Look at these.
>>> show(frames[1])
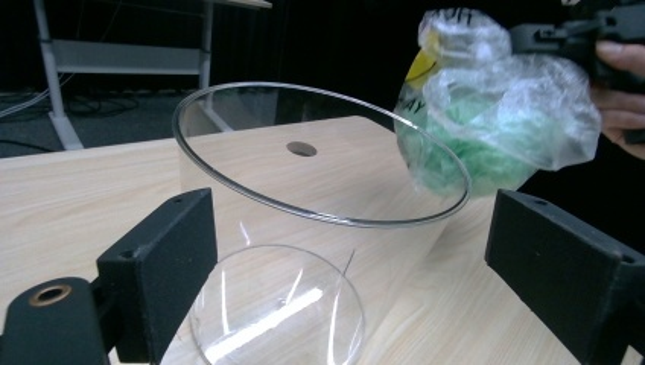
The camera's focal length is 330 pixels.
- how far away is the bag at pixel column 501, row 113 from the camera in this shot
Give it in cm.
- 24.8 centimeters
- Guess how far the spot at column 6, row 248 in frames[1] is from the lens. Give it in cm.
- 25.5 centimeters
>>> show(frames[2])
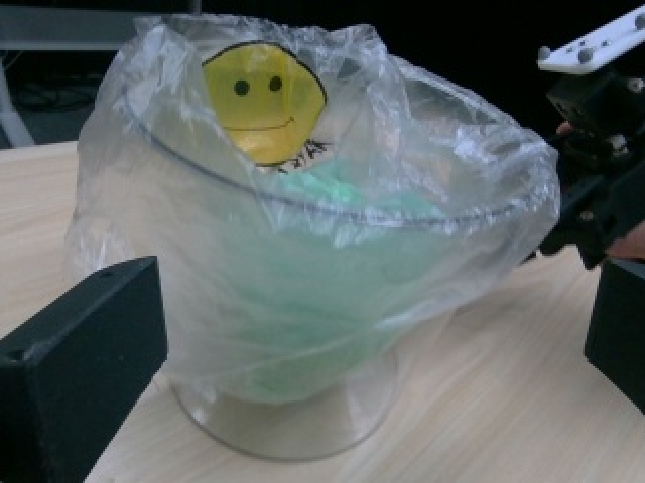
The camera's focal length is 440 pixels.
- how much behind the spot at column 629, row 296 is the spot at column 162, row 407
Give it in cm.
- 15.0 centimeters
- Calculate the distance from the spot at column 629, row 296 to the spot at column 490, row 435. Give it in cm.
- 20.5 centimeters
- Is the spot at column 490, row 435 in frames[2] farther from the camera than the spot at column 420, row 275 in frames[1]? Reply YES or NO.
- NO
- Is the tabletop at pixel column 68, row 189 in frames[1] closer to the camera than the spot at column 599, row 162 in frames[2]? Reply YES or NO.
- NO
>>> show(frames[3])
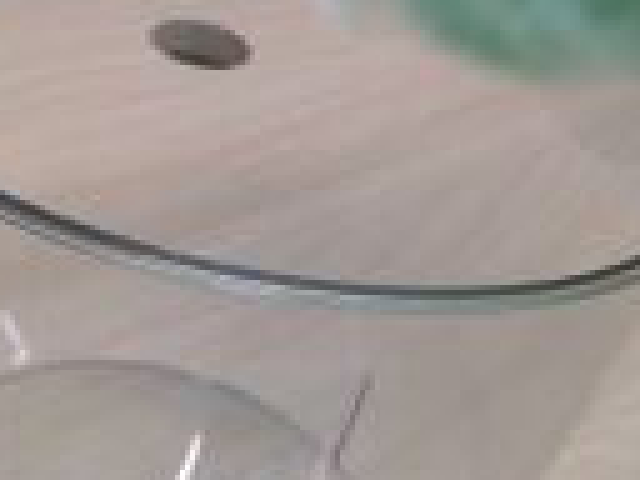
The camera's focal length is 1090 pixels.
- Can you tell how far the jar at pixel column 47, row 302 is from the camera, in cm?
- 11.8 centimeters
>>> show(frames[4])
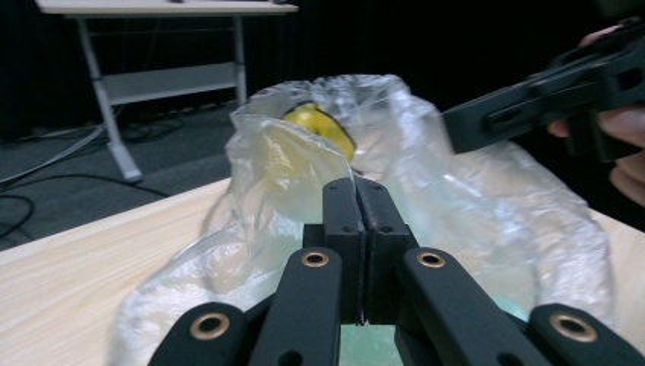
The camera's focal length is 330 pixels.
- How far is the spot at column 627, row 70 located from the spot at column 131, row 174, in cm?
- 176.6 centimeters
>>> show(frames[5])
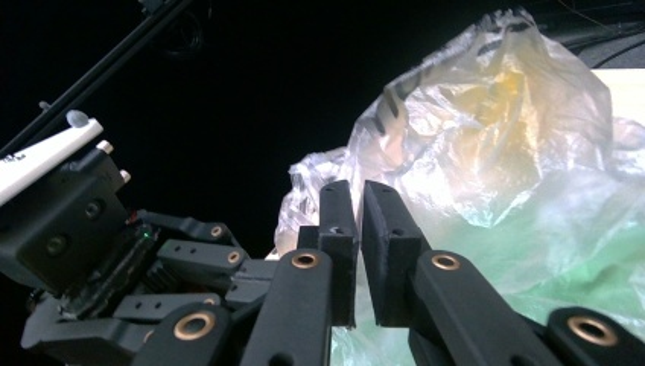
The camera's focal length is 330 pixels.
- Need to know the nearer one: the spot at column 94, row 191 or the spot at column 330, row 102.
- the spot at column 94, row 191
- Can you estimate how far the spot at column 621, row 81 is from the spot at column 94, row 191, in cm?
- 45.3 centimeters
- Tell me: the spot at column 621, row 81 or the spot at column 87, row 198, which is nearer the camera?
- the spot at column 87, row 198
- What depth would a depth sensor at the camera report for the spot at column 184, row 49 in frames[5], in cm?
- 87.3 centimeters
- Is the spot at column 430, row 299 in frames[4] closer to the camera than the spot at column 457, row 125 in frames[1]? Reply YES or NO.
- YES
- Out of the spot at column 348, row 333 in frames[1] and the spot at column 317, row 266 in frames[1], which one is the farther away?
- the spot at column 348, row 333 in frames[1]
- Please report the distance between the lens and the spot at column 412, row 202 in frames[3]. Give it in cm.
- 22.2 centimeters
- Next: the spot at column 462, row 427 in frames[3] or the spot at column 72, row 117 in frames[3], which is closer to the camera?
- the spot at column 462, row 427 in frames[3]
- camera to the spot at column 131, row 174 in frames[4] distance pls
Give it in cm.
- 156.7 centimeters
